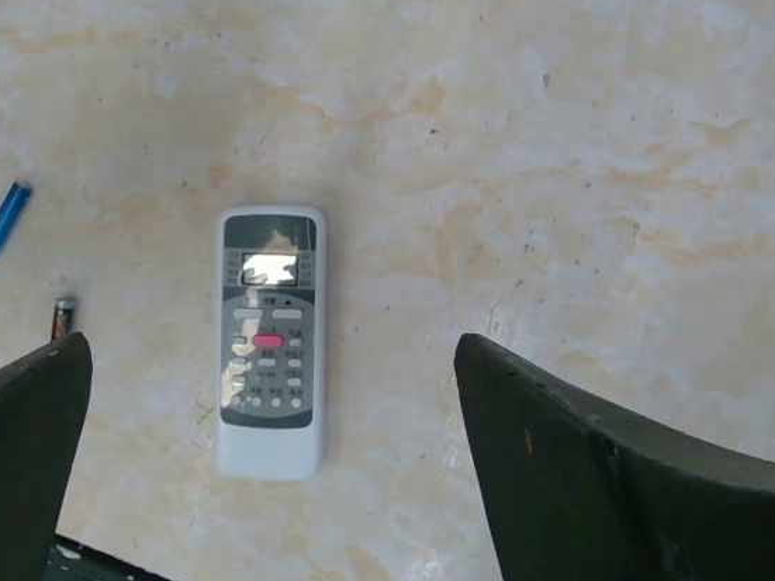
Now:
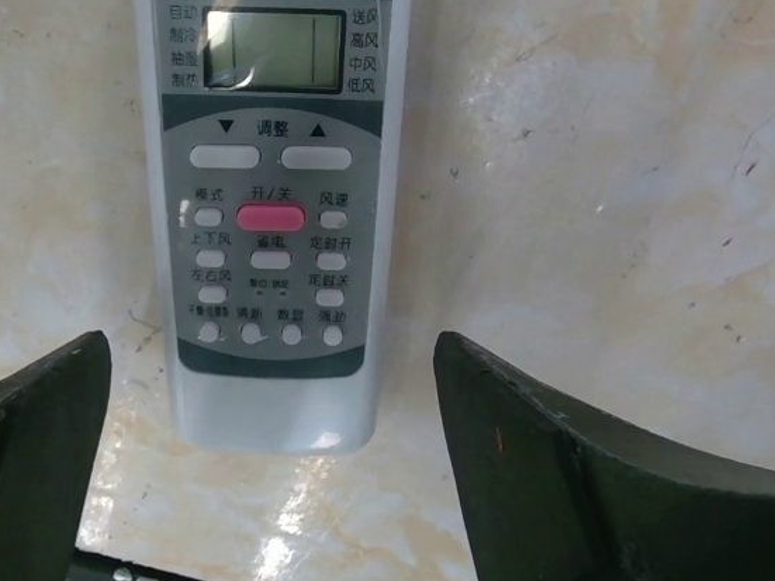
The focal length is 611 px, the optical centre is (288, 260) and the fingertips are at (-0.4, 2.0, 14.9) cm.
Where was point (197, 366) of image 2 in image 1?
[228, 420]
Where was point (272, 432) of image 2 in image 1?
[266, 463]
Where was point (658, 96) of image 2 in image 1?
[444, 292]
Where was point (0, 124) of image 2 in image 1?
[148, 303]
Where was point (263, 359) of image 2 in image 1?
[262, 416]
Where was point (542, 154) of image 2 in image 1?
[396, 318]
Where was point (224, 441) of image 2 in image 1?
[240, 469]
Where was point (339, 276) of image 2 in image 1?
[298, 370]
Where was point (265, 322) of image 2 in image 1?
[263, 395]
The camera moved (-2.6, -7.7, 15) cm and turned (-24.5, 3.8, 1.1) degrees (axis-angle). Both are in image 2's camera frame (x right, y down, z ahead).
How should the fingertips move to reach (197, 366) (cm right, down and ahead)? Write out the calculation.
Match in image 1: (228, 420)
Lens distortion: small
Corrected for the turn = (228, 420) rotated by (24.5, -3.8, -1.1) degrees = (188, 156)
Disparity in y = 156 - 366 = -210 px
Pixels from centre = 156 - 260 = -104 px
Depth = (focal length · move down - pixels from centre · move ahead) / disparity = (611 · (-7.7) - (-104) · 15) / (-210) = (-4704.7 - (-1560)) / (-210) = -3144.7 / (-210) = 15.0 cm
Right of the camera = (x - centre x) · depth / focal length = (197 - 288) · 15.0 / 611 = -2.2 cm
Down from the camera = (y - centre y) · depth / focal length = (366 - 260) · 15.0 / 611 = 2.6 cm
From the fingertips = (right, down, depth) - fingertips = (-2.2, 2.6, 15.0) - (-0.4, 2.0, 14.9) = (-1.8, 0.6, 0.1) cm
If I closed now, would that point be between the fingertips? yes
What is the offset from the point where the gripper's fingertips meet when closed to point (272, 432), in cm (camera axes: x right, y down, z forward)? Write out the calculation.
Match in image 1: (266, 463)
Lens distortion: small
Corrected for the turn = (266, 463) rotated by (24.5, -3.8, -1.1) degrees = (228, 195)
Disparity in y = 195 - 432 = -237 px
Pixels from centre = 195 - 260 = -65 px
Depth = (focal length · move down - pixels from centre · move ahead) / disparity = (611 · (-7.7) - (-65) · 15) / (-237) = (-4704.7 - (-975)) / (-237) = -3729.7 / (-237) = 15.7 cm
Right of the camera = (x - centre x) · depth / focal length = (272 - 288) · 15.7 / 611 = -0.4 cm
Down from the camera = (y - centre y) · depth / focal length = (432 - 260) · 15.7 / 611 = 4.4 cm
From the fingertips = (right, down, depth) - fingertips = (-0.4, 4.4, 15.7) - (-0.4, 2.0, 14.9) = (0.0, 2.4, 0.8) cm
If I closed now, would that point be between the fingertips? no
